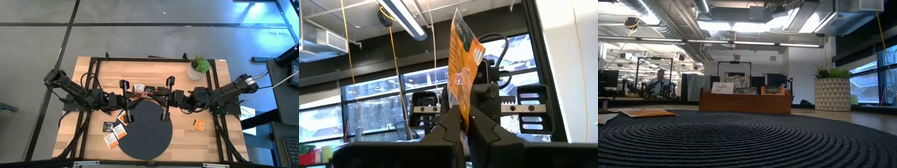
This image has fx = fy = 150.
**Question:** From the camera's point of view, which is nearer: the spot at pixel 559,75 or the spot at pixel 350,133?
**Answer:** spot at pixel 559,75

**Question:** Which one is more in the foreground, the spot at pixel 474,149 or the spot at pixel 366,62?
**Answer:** spot at pixel 474,149

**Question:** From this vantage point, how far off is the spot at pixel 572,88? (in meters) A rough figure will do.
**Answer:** 2.5

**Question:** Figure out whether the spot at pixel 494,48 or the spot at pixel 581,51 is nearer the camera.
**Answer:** spot at pixel 581,51

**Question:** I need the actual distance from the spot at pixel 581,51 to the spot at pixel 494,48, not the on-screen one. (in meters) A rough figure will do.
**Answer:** 1.5

